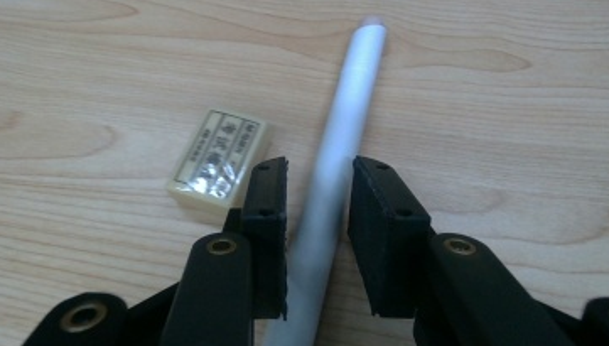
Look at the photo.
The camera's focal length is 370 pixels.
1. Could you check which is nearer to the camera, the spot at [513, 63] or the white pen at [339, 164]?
The white pen at [339, 164]
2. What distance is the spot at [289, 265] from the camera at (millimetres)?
About 89 mm
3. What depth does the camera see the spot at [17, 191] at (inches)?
About 4.7 in
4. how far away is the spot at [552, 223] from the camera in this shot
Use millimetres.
About 117 mm
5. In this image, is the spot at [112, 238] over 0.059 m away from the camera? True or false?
True
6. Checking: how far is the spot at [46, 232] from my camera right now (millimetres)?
About 114 mm
